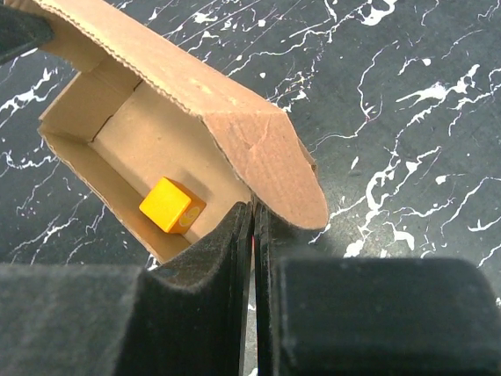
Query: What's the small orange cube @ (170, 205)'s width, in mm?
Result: The small orange cube @ (170, 205): about 38 millimetres.
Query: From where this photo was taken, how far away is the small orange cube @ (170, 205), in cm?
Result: Depth: 23.3 centimetres.
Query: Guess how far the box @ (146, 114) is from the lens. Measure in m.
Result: 0.286 metres from the camera.
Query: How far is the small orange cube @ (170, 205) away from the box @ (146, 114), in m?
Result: Somewhere around 0.094 metres.
